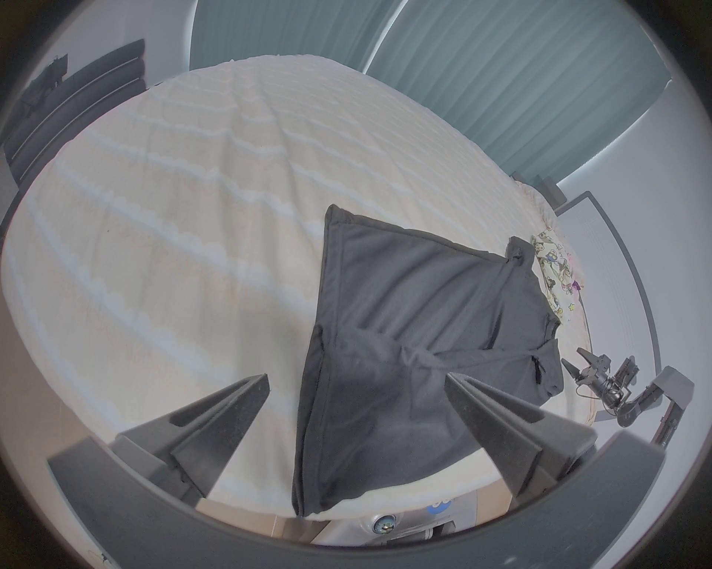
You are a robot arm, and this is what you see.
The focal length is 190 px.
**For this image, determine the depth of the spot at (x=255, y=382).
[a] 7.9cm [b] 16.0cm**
a

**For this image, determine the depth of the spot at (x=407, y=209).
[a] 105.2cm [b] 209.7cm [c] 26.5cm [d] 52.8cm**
c

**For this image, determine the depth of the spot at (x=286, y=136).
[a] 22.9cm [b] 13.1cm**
a

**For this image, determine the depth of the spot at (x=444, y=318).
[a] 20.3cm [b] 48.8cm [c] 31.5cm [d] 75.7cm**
a

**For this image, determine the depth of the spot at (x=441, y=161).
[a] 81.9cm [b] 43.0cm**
b

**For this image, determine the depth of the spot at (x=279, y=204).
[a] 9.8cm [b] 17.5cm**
b

